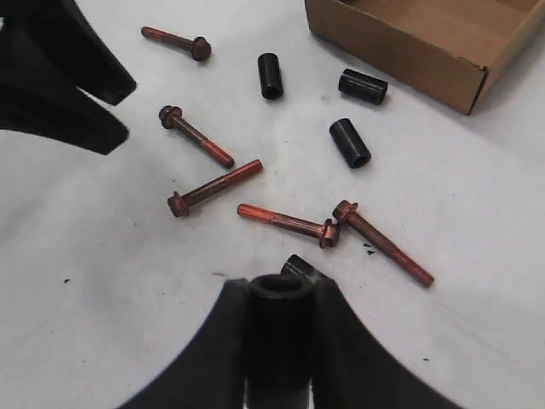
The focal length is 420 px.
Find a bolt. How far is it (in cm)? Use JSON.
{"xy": [345, 213], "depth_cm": 28.2}
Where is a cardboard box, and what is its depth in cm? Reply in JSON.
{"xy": [444, 67], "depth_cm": 28.7}
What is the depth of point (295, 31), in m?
0.364
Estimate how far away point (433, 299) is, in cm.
26.2
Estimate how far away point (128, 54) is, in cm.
38.5
